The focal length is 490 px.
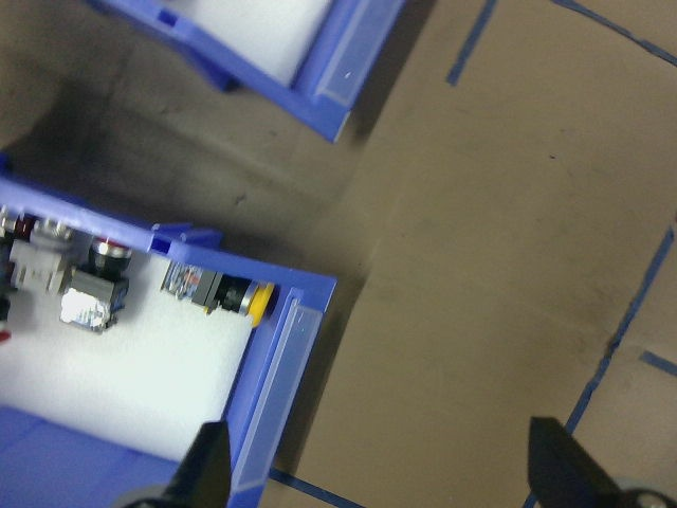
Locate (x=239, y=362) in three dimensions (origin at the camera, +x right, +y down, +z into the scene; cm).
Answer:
(-9.0, 9.5, 42.5)

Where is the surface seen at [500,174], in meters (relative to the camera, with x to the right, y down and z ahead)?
(0.139, -0.069, 0.429)

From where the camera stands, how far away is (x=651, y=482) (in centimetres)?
45.2

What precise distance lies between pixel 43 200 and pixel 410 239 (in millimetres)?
278

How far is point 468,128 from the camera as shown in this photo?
1.396 feet

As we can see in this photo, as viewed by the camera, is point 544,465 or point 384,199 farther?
point 384,199

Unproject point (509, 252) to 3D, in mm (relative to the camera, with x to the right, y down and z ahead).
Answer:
(148, -1, 434)

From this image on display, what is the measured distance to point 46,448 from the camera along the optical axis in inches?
15.15

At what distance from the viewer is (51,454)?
380mm

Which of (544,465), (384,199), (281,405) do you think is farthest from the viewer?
(384,199)

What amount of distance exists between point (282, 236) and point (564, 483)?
333 millimetres

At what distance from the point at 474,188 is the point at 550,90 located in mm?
107

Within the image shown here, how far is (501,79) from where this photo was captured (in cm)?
42.3

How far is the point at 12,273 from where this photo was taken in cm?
36.3

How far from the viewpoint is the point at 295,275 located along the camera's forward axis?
32.0 centimetres

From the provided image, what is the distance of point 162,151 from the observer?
42.1cm

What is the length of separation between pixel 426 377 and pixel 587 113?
272 millimetres

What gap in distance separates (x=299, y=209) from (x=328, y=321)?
4.03 inches

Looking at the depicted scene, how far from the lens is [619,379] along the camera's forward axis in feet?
1.46

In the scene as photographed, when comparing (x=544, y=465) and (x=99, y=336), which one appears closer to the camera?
(x=544, y=465)

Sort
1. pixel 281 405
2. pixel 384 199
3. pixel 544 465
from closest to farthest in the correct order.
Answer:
pixel 544 465
pixel 281 405
pixel 384 199

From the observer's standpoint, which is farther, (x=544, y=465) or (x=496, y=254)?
(x=496, y=254)

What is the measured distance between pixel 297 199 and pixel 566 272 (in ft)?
0.81
